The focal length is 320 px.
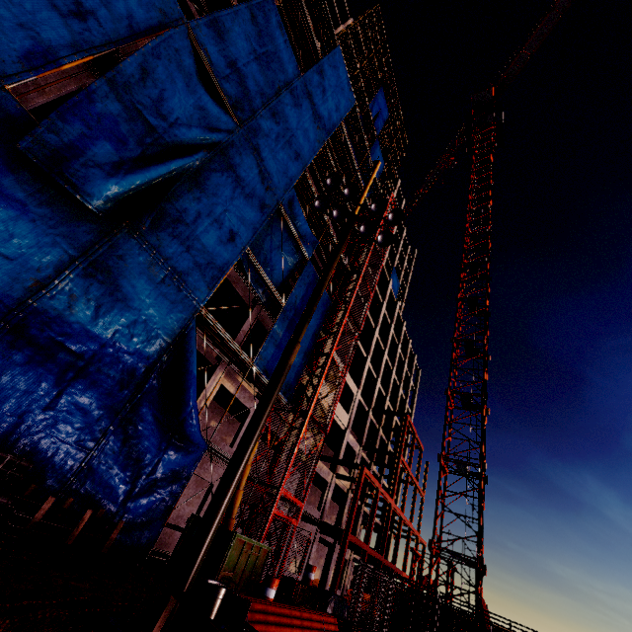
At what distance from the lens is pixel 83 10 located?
9.41 meters

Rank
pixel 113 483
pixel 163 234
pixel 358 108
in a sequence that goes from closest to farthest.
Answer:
pixel 113 483 → pixel 163 234 → pixel 358 108

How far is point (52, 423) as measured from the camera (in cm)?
860

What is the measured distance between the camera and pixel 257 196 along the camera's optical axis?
15891mm

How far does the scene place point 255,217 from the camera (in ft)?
51.6

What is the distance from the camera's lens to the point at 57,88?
10.3 m

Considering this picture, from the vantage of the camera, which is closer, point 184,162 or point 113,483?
point 113,483

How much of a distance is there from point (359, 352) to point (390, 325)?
9320mm

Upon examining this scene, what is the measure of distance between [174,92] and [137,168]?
378cm

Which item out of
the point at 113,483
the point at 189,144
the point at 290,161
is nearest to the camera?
the point at 113,483

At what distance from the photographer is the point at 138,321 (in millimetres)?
10664

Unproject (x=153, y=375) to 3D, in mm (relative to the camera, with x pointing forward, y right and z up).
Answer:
(11039, -5675, -2087)

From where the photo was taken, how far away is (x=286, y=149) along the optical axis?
18.1m

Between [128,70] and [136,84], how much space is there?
0.38 metres

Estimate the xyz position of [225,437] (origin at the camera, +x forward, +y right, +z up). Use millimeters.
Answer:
(21547, -6161, -8316)

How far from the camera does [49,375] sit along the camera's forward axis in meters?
8.56

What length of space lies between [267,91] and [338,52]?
38.8 feet

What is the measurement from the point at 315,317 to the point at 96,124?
14.2 meters

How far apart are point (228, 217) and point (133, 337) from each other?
6.67m

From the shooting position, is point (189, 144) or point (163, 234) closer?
point (163, 234)

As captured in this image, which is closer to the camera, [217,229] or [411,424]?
[217,229]

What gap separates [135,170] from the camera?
33.3ft

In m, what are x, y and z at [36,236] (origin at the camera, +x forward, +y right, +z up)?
(8.37, -7.41, 2.10)
